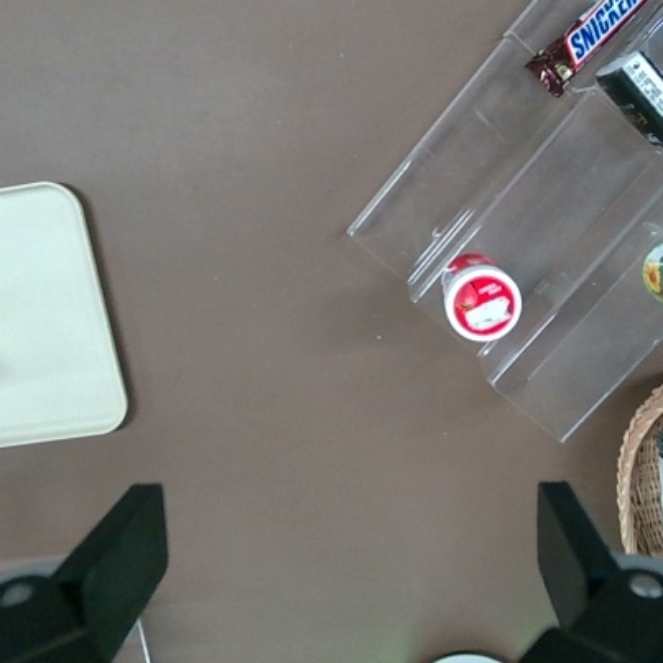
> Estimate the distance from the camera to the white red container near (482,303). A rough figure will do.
16 inches.
